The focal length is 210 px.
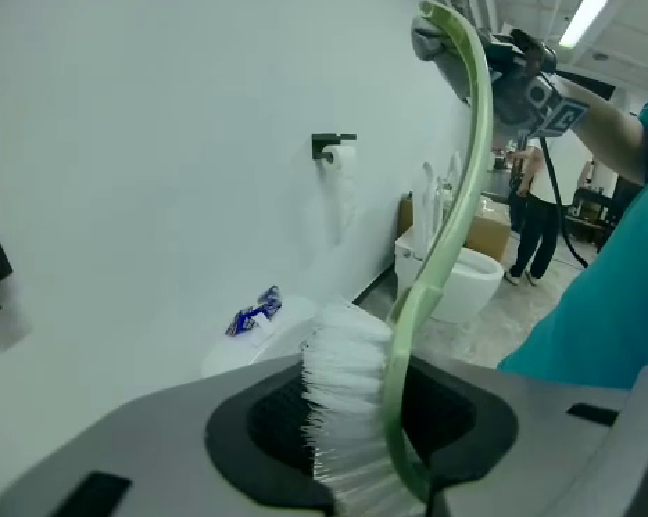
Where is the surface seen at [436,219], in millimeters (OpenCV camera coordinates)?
(685, -240, 1152)

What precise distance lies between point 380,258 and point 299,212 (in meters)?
0.879

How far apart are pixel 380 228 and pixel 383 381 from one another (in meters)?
1.345

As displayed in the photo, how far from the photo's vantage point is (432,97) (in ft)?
4.379

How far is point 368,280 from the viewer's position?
1.458 meters

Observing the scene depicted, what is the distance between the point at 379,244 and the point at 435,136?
1232mm

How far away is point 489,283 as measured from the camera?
37.03 inches

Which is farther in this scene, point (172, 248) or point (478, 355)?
point (478, 355)

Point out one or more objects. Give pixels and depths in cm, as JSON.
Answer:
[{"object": "toilet brush", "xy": [396, 390], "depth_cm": 7.5}, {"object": "white bristles", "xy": [344, 409], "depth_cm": 7.5}]

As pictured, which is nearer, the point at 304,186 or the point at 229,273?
the point at 229,273

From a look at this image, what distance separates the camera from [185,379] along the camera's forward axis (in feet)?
2.072

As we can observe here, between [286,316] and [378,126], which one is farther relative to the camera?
[378,126]

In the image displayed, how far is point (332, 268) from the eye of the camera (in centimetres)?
109.1

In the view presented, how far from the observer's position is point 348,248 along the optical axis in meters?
1.149

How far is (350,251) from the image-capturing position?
1.164 meters

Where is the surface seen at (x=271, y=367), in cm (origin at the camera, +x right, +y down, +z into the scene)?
(-2.5, 4.9, 8.9)

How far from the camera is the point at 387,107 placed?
0.977m

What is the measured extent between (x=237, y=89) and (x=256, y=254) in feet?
1.709
